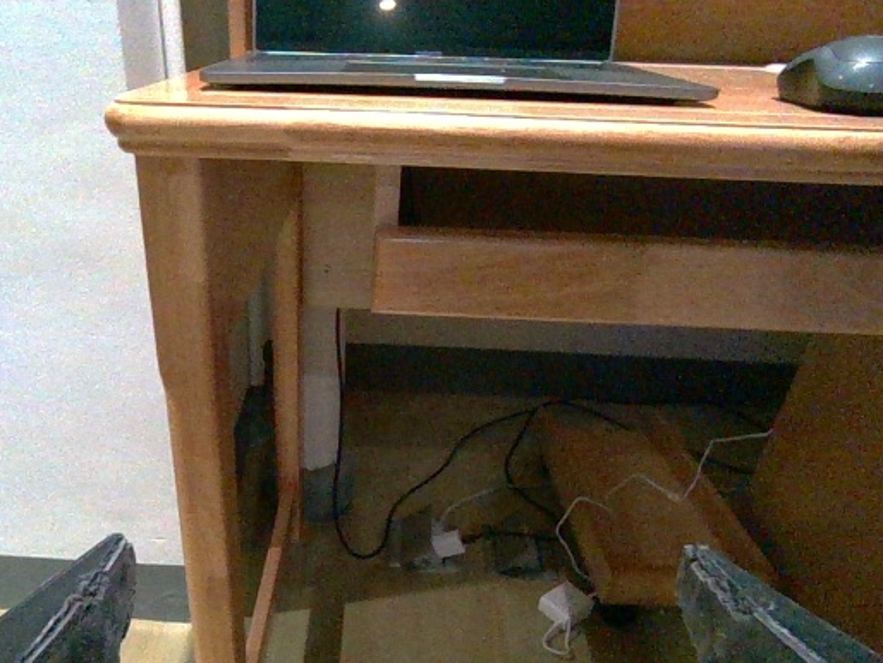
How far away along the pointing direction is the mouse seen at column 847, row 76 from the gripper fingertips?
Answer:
0.336m.
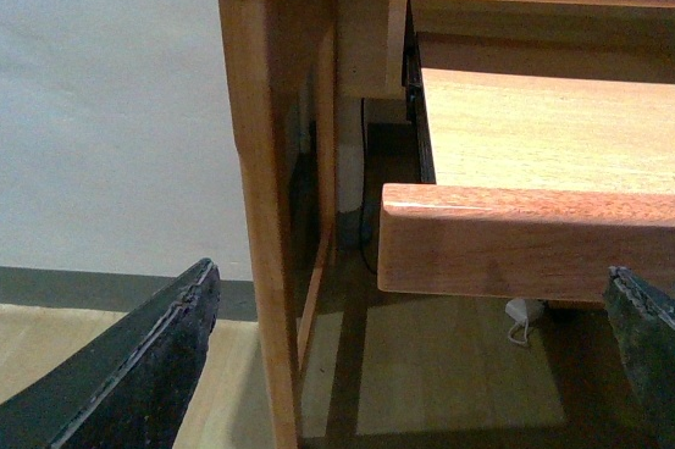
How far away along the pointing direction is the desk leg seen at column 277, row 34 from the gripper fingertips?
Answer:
0.337m.
